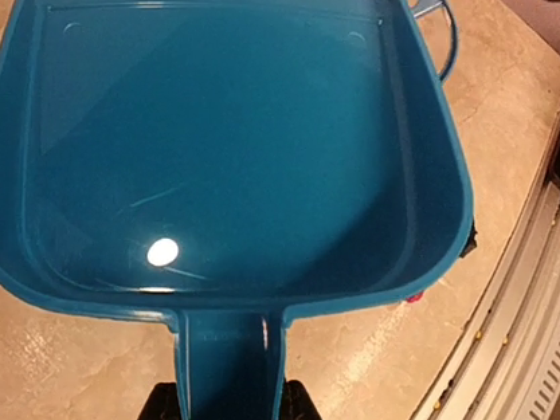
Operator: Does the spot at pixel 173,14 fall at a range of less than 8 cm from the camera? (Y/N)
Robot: N
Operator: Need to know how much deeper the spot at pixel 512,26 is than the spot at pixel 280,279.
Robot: 45.4 cm
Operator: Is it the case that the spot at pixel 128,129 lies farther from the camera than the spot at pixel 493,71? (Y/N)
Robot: N
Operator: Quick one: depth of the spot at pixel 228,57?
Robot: 12.9 cm
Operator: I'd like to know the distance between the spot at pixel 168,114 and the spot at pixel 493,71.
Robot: 50.0 cm
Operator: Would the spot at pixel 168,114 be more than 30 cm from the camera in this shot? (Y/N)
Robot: N
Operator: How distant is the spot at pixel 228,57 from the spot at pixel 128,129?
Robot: 3.6 cm
